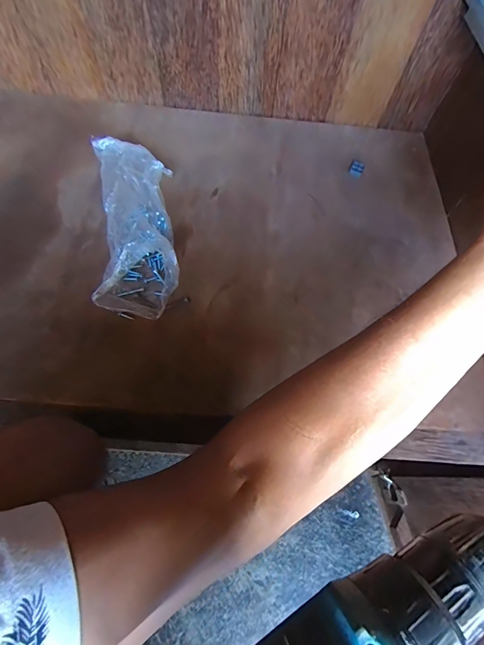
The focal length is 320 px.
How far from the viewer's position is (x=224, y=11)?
414 millimetres

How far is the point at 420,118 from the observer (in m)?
0.519

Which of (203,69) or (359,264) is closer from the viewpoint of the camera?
(359,264)

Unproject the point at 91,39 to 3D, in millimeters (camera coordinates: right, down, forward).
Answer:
(-215, -406, 459)

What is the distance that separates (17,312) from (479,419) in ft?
1.706

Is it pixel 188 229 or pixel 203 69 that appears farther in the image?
pixel 203 69

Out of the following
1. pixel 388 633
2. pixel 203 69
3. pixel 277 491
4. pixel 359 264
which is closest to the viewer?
pixel 388 633

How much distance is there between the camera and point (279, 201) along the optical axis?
0.448 meters

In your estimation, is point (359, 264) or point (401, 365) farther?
point (359, 264)

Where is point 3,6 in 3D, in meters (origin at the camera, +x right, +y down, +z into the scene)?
(-0.296, -0.392, 0.397)

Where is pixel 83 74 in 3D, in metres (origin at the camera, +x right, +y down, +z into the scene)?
(-0.243, -0.379, 0.491)

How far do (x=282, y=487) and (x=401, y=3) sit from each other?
0.564 m

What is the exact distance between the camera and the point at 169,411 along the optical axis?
12.95 inches

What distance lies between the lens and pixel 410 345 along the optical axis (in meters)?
0.222

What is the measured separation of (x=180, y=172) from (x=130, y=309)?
0.755 feet

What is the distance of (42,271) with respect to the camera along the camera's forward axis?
385 millimetres

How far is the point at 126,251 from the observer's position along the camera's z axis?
0.345 m

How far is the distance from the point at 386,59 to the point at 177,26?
0.955 ft

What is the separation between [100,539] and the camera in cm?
16.4

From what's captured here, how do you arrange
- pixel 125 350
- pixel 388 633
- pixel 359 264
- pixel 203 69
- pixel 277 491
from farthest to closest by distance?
pixel 203 69, pixel 359 264, pixel 125 350, pixel 277 491, pixel 388 633

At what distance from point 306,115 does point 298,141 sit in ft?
0.192

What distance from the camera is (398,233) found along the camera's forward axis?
44.7 centimetres

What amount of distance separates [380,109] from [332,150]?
0.108 m
